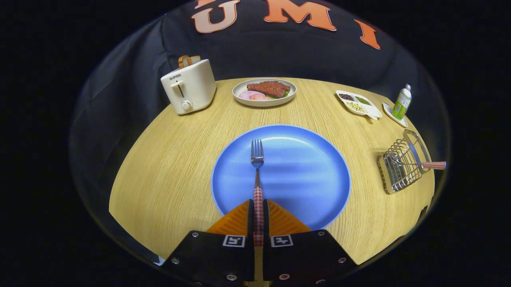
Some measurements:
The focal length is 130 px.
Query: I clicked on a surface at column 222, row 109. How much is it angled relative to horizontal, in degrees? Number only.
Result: 0
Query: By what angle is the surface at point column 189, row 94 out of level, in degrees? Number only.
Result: 90
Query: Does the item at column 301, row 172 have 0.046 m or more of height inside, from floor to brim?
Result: No
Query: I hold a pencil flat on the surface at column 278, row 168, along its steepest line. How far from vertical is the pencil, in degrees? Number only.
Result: 88
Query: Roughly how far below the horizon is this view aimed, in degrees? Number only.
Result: 49
